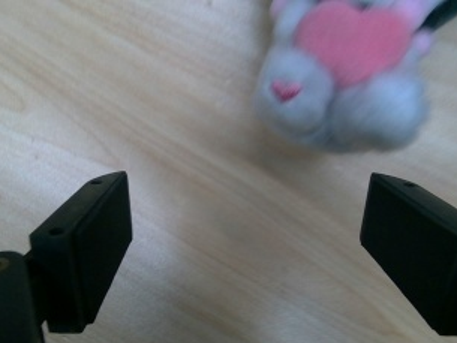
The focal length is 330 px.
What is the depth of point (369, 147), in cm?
9.8
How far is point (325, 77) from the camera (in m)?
0.092
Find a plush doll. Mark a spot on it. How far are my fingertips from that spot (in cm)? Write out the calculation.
Where the fingertips would meet: pixel (245, 198), depth ≈ 11.2 cm
Plush doll: pixel (340, 96), depth ≈ 9.4 cm
Forward = object depth - fingertip depth = 9.4 - 11.2 = -1.8 cm
Right of the fingertips ≈ 2.6 cm
Down from the fingertips ≈ -3.1 cm
Straight-line distance = sqrt(forward^2 + right^2 + down^2) = sqrt((-1.8)^2 + 2.6^2 + (-3.1)^2) = 4.4 cm
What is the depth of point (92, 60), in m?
0.141
